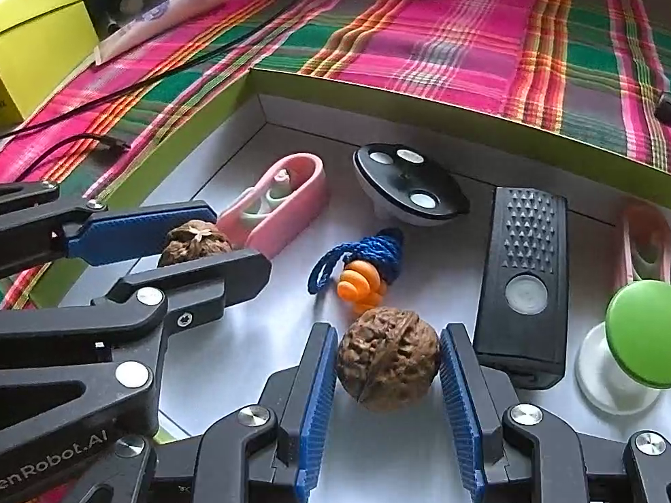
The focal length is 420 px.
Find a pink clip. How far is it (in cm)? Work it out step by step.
Pixel: (279, 200)
Edges: (256, 182), (302, 231)
Apparent size = sqrt((302 - 256)**2 + (231 - 182)**2) = 67 px
Physical size ~ 2.6 cm
Distance = focal length * physical size / apparent size = 420 * 2.6 / 67 = 16.3 cm
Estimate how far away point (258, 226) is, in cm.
14.7
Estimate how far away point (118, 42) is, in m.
0.309
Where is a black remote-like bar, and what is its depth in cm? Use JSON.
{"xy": [524, 278], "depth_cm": 11.9}
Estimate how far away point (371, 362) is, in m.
0.106
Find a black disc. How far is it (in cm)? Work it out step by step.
Pixel: (412, 183)
Edges: (355, 171), (468, 200)
Apparent size = sqrt((468 - 355)**2 + (200 - 171)**2) = 117 px
Physical size ~ 4.3 cm
Distance = focal length * physical size / apparent size = 420 * 4.3 / 117 = 15.4 cm
